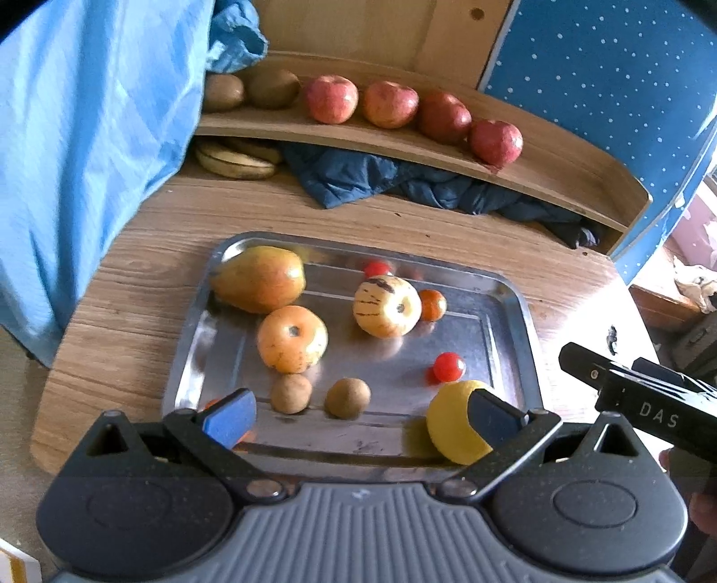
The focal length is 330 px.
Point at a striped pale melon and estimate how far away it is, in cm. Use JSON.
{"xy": [387, 306], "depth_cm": 24.2}
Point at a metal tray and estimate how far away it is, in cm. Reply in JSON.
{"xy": [506, 358], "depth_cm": 28.6}
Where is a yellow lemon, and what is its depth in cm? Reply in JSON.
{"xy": [450, 424], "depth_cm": 20.0}
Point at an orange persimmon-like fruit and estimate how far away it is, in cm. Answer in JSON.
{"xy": [292, 339], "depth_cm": 21.4}
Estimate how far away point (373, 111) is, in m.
0.336
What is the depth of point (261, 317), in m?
0.259
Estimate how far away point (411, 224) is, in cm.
36.9
